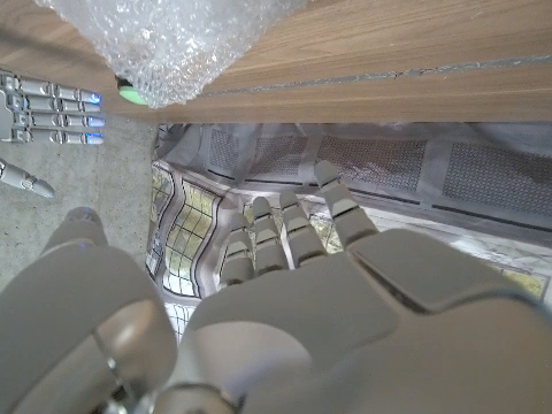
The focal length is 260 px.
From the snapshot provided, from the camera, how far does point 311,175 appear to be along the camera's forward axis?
0.646 m

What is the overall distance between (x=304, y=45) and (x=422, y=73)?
15.6cm

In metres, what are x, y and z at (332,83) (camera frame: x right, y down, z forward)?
(0.080, -0.169, 0.406)

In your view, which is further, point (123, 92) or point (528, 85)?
point (123, 92)

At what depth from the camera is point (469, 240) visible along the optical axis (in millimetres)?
518

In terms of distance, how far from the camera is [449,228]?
0.529 m

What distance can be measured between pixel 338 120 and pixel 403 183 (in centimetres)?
18.6

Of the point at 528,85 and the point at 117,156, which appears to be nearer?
the point at 528,85

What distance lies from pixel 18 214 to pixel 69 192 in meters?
0.147

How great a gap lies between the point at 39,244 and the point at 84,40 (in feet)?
2.258

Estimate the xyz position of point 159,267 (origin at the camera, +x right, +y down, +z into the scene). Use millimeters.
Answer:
(-445, 211, 906)

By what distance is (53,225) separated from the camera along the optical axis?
2.351 ft

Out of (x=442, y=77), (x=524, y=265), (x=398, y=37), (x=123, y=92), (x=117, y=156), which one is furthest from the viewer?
(x=117, y=156)

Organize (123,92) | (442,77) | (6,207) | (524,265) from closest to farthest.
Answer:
(442,77)
(123,92)
(524,265)
(6,207)

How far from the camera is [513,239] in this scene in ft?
1.643

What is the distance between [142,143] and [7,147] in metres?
0.426

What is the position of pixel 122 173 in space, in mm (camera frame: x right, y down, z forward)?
(-593, -121, 905)

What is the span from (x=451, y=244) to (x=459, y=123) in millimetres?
212

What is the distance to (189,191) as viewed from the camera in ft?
2.863

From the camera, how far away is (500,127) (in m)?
0.538

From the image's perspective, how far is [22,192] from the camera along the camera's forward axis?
2.091 ft

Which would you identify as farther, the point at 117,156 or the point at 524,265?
the point at 117,156

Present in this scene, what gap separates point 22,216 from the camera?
25.32 inches
